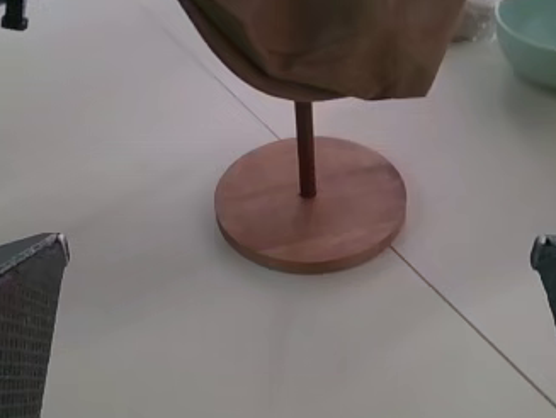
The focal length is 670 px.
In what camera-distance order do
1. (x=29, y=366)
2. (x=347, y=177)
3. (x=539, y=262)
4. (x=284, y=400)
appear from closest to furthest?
(x=29, y=366), (x=539, y=262), (x=284, y=400), (x=347, y=177)

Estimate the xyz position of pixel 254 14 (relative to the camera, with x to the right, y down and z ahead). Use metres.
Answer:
(-0.012, -0.092, 0.318)

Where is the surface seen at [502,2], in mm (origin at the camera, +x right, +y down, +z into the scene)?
(205, -191, 640)

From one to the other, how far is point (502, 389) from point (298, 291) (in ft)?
0.443

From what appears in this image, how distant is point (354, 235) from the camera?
0.469 m

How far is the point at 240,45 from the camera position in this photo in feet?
1.069

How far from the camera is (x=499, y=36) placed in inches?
24.09

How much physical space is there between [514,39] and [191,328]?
14.75 inches

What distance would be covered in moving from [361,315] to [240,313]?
3.02 inches

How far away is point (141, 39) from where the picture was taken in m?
0.713

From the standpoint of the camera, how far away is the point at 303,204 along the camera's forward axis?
1.608ft

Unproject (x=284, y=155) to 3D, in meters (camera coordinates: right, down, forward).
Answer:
(0.004, -0.042, 0.530)

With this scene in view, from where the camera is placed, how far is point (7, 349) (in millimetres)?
75

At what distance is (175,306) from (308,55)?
0.194 metres

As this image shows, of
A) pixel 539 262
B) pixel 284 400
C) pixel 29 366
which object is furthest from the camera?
pixel 284 400

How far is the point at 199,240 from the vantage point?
0.489 meters

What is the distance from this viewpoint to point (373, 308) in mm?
436

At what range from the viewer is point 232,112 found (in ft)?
1.989

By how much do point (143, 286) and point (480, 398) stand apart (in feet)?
0.730

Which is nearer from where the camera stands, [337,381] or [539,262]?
[539,262]

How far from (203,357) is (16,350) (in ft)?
1.124

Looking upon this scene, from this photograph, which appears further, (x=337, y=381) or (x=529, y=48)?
(x=529, y=48)

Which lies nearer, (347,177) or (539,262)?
(539,262)
